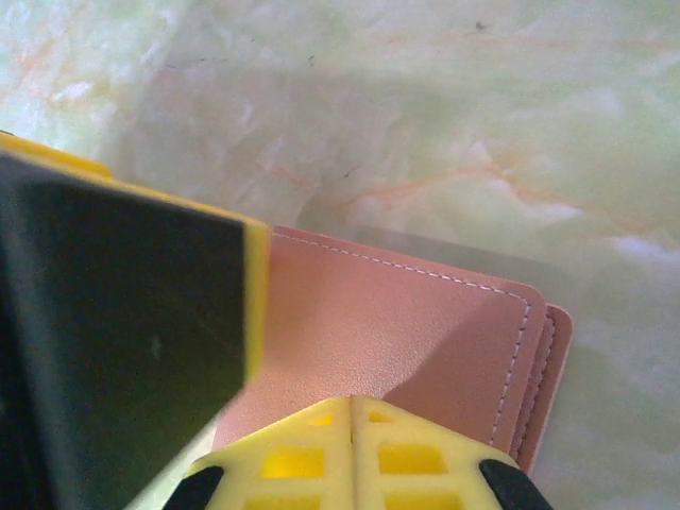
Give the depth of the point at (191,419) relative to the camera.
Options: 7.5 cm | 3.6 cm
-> 7.5 cm
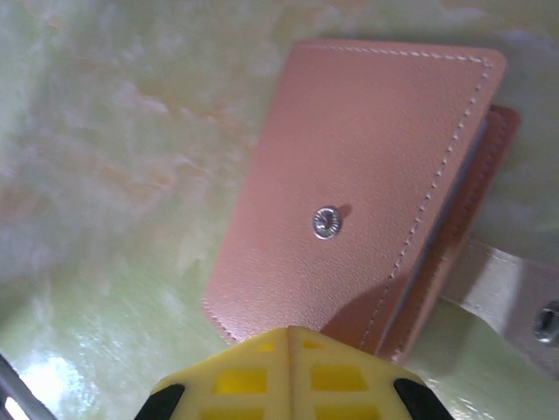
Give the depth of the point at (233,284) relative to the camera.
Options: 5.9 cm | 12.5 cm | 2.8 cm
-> 12.5 cm
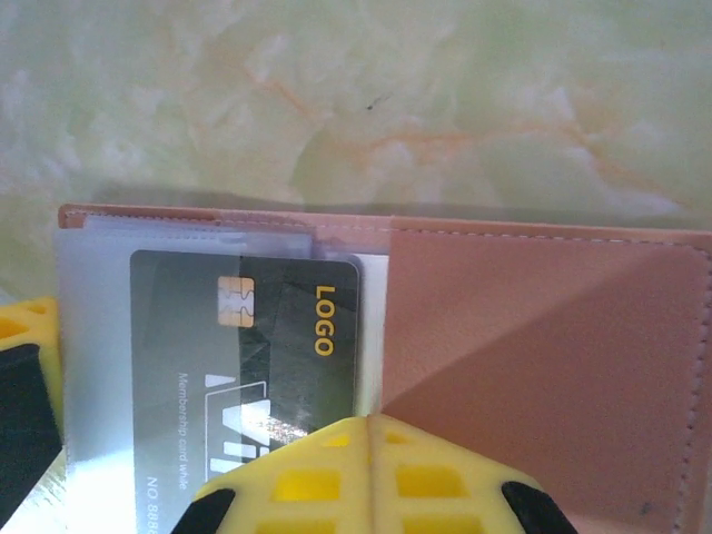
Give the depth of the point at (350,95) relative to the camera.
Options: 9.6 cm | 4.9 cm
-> 9.6 cm
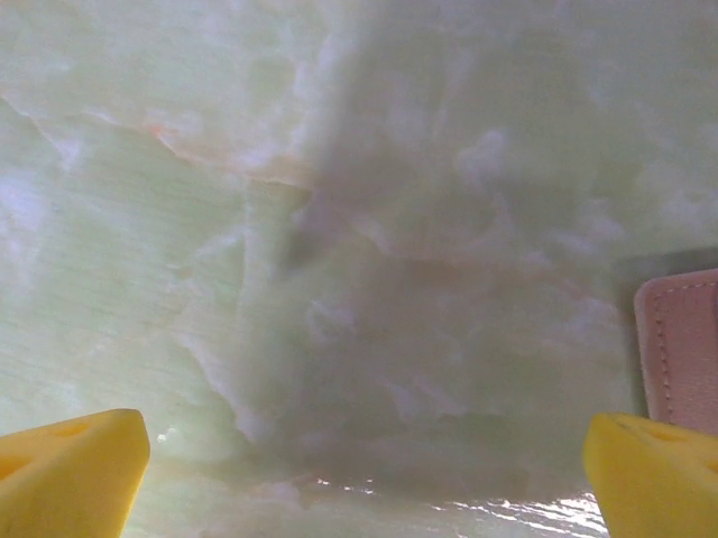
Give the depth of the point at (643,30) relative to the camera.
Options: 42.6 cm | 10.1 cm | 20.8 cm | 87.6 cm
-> 10.1 cm
